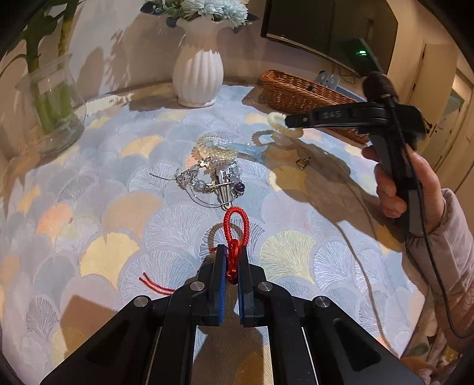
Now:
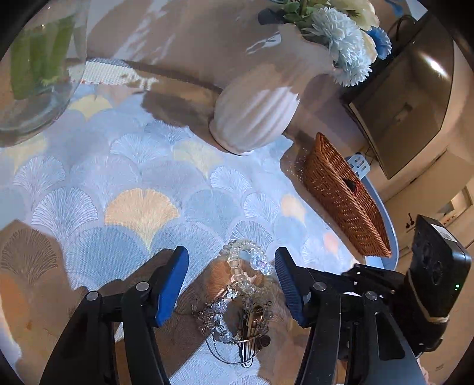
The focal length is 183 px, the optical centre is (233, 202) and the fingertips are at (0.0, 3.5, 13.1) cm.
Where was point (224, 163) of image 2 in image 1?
[191, 113]
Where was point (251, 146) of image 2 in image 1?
[205, 96]
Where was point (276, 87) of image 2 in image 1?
[195, 54]
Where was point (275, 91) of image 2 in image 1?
[196, 56]
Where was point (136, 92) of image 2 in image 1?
[123, 105]
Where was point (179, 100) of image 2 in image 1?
[152, 97]
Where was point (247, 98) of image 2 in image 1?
[183, 71]
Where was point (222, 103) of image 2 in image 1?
[174, 83]
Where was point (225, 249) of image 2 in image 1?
[197, 145]
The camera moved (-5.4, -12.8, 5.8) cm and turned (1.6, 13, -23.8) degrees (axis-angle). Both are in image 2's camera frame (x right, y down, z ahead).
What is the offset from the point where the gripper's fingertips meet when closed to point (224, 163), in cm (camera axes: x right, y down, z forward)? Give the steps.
Same point in image 1: (191, 113)
Lens distortion: too large to triangulate
Depth ≈ 21.2 cm
Right of the camera = (x - centre x) · depth / focal length = (224 - 233) · 21.2 / 183 = -1.0 cm
Down from the camera = (y - centre y) · depth / focal length = (163 - 202) · 21.2 / 183 = -4.5 cm
From the fingertips = (right, down, depth) - fingertips = (-1.0, -4.5, 21.2) - (0.0, 3.5, 13.1) = (-1.0, -8.0, 8.1) cm
Between the fingers? no
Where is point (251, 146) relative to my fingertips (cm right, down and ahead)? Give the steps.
Same point in image 1: (205, 96)
Lens distortion: too large to triangulate
Depth ≈ 22.2 cm
Right of the camera ≈ 2.3 cm
Down from the camera ≈ -7.0 cm
From the fingertips = (right, down, depth) - fingertips = (2.3, -7.0, 22.2) - (0.0, 3.5, 13.1) = (2.3, -10.5, 9.1) cm
Between the fingers? no
